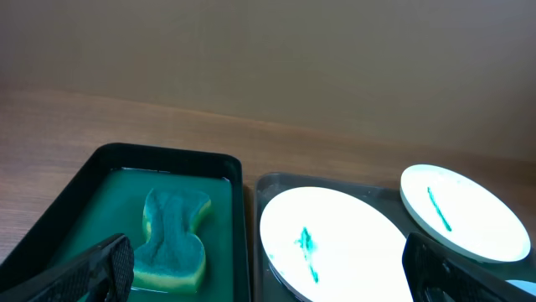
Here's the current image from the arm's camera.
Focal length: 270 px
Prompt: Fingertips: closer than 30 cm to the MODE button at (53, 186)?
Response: no MODE button in this image

Prompt: Locate a sponge and estimate the distance from the camera (centimetres).
Response: (173, 237), 26.5 cm

